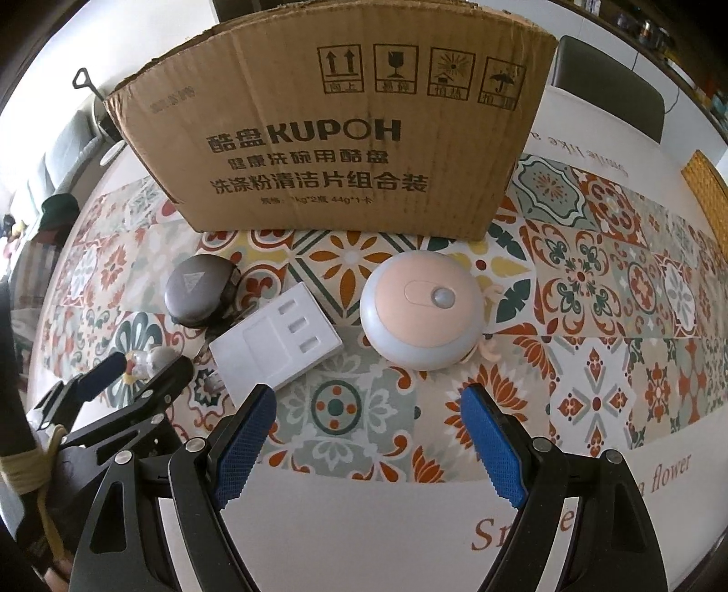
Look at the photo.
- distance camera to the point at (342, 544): 127 millimeters
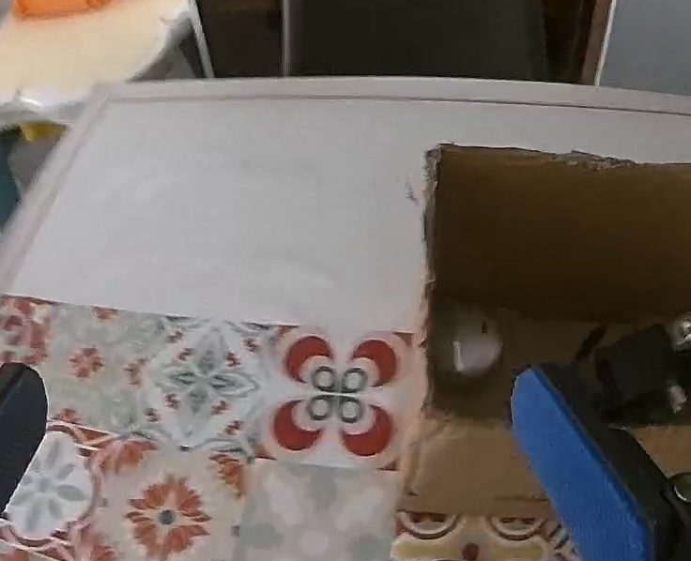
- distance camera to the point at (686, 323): 310 millimeters
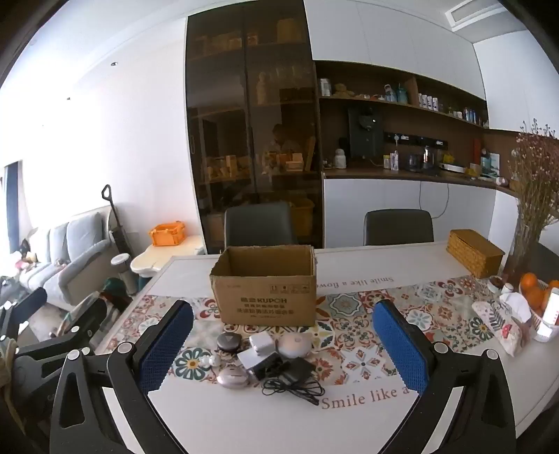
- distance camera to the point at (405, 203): 1204 millimeters
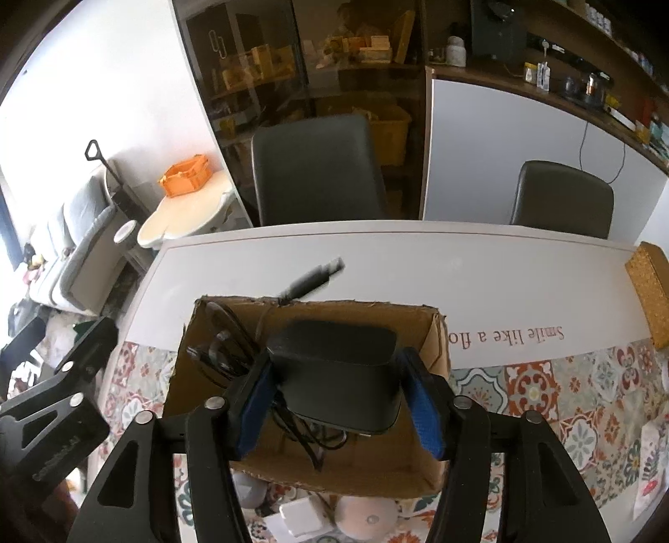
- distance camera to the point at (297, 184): 747 millimeters
